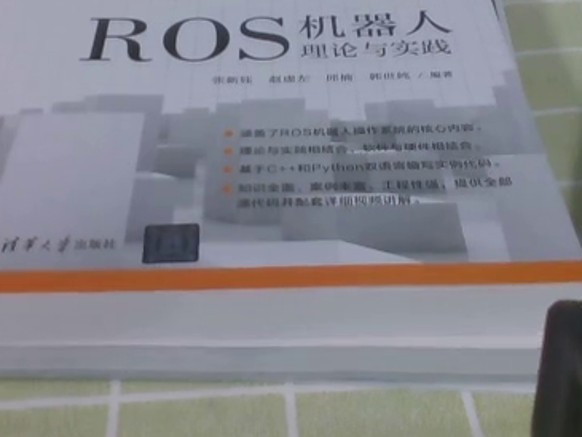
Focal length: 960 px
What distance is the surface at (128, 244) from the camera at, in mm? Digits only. 269
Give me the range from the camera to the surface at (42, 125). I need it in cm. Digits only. 30.6
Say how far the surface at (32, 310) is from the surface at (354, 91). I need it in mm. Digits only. 126
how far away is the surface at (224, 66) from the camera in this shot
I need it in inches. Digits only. 12.9
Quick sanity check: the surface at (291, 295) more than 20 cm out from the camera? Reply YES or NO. YES
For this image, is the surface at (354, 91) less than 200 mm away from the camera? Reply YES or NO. NO
